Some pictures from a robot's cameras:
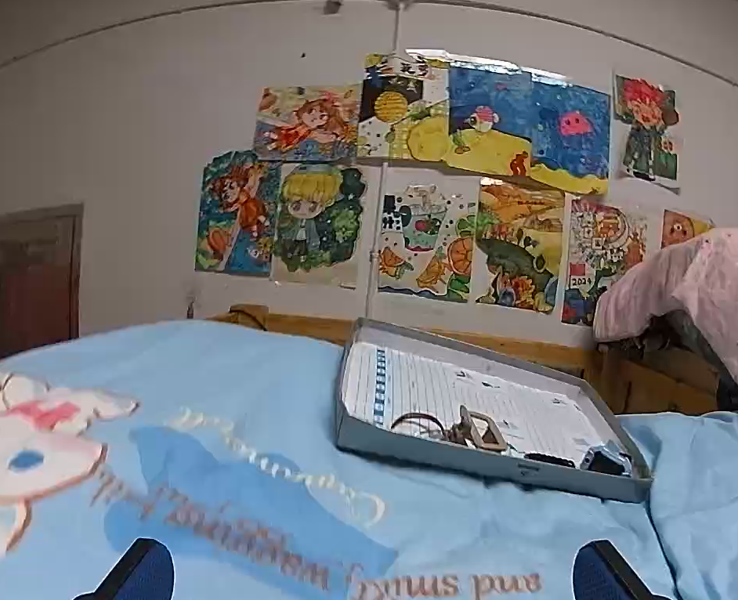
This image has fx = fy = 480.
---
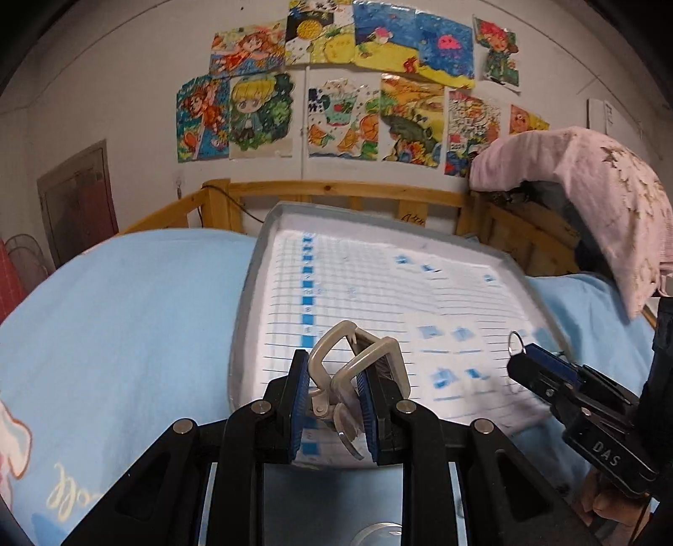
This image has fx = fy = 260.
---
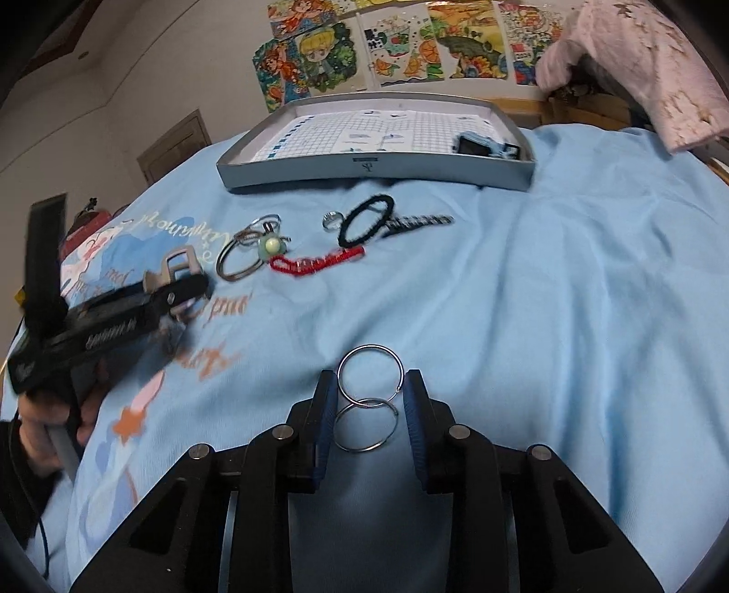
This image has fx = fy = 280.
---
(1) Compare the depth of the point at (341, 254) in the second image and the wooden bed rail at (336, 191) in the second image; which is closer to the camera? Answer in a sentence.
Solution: Between the wooden bed rail at (336, 191) in the second image and the point at (341, 254) in the second image, the nearer to the camera turns out to be the point at (341, 254) in the second image.
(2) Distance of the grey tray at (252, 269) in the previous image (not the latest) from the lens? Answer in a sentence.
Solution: As far as I can tell, the grey tray at (252, 269) in the previous image (not the latest) is 0.19 metres from the camera.
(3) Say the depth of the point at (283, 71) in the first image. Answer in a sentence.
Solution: The distance between the lens and the point at (283, 71) in the first image is 1.36 metres.
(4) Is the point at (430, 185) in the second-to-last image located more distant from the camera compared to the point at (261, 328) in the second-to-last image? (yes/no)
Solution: Yes.
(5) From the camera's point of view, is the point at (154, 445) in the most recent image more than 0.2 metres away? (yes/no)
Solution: No.
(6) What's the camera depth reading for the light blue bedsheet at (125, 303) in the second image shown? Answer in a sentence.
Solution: The light blue bedsheet at (125, 303) in the second image shown appears at a camera distance of 0.17 metres.
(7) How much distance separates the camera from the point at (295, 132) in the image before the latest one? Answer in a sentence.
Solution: The distance between the lens and the point at (295, 132) in the image before the latest one is 0.81 metres.
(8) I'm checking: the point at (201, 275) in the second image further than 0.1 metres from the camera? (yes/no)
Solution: Yes.
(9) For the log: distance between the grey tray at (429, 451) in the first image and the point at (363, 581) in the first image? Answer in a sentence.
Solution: The estimated distance from the point at (363, 581) in the first image to the grey tray at (429, 451) in the first image is 0.17 metres.
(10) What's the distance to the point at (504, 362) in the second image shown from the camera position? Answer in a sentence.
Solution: Along the camera's viewing axis, the point at (504, 362) in the second image shown is 0.21 metres out.
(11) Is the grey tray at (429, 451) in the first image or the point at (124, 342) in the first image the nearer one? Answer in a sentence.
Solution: Between the grey tray at (429, 451) in the first image and the point at (124, 342) in the first image, the one closer to the camera is the grey tray at (429, 451) in the first image.
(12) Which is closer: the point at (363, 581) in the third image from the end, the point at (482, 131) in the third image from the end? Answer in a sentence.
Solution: Between the point at (363, 581) in the third image from the end and the point at (482, 131) in the third image from the end, the one that comes first in depth is the point at (363, 581) in the third image from the end.
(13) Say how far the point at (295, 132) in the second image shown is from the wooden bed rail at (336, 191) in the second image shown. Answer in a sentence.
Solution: The straight-line distance between the point at (295, 132) in the second image shown and the wooden bed rail at (336, 191) in the second image shown is 0.28 metres.
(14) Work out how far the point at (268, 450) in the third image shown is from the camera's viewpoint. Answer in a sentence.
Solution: As far as I can tell, the point at (268, 450) in the third image shown is 0.07 metres from the camera.
